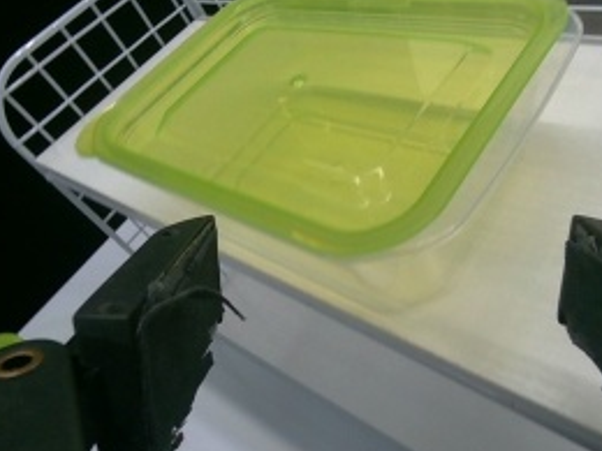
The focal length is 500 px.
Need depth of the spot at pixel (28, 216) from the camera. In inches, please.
approx. 37.9 in
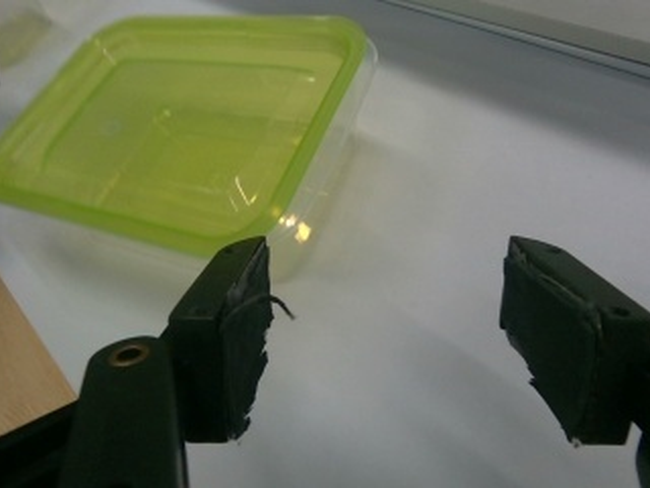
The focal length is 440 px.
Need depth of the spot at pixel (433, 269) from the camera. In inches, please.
approx. 6.5 in
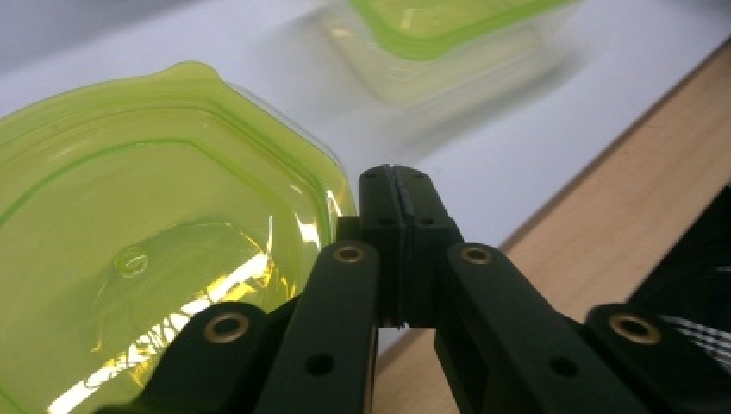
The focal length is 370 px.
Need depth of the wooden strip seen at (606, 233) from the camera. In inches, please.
approx. 7.3 in
